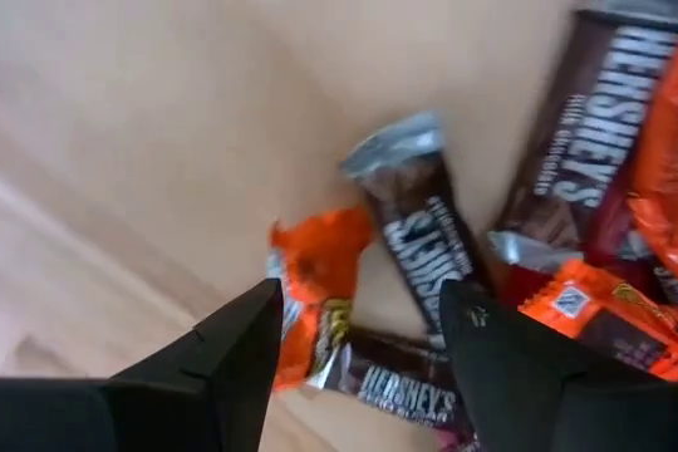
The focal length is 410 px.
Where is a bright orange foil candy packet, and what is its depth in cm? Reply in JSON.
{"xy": [314, 261], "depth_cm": 12.0}
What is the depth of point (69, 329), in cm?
14.1
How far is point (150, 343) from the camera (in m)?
0.146
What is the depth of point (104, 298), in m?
0.139
